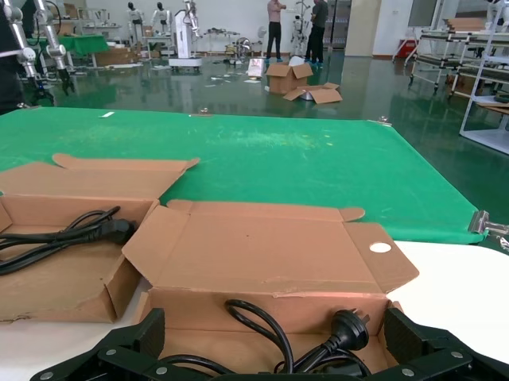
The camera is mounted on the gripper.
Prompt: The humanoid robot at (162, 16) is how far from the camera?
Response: roughly 636.2 centimetres

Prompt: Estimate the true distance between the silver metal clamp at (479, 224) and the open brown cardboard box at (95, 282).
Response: roughly 52.6 centimetres

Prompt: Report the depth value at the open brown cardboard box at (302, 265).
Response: roughly 34.9 centimetres

